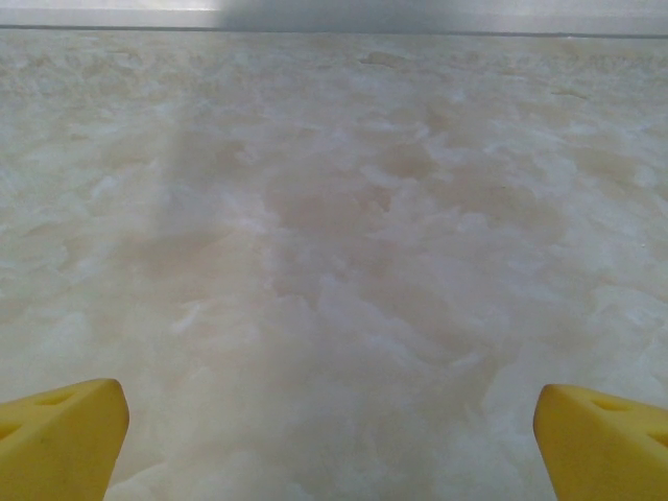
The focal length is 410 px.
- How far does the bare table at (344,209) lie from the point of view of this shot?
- 226 mm
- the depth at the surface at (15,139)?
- 253 mm
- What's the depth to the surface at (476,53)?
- 372 mm
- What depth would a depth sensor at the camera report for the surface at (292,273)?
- 195 mm
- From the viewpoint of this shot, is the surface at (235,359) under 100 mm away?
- no
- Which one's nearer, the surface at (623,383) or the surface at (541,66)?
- the surface at (623,383)
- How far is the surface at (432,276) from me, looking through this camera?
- 199 mm
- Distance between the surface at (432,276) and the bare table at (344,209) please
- 61 mm
